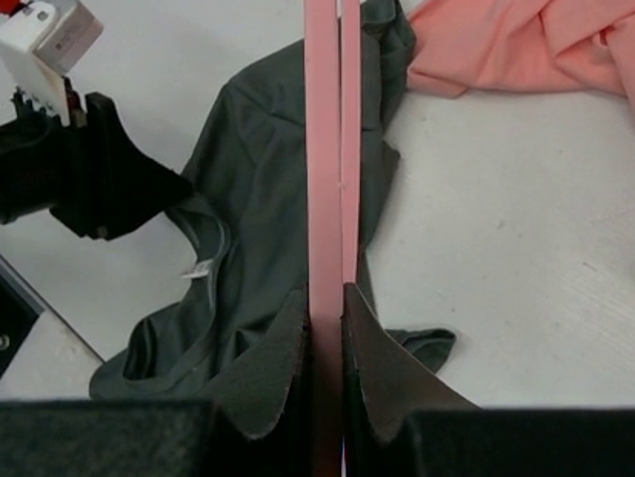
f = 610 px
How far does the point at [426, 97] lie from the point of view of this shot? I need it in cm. approximately 46.2 centimeters
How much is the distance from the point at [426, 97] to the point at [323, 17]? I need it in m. approximately 0.361 meters
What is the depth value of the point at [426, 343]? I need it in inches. approximately 16.0 inches
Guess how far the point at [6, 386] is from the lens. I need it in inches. approximately 21.6 inches
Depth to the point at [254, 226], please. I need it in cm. approximately 46.7 centimeters
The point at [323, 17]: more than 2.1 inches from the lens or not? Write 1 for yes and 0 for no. 1
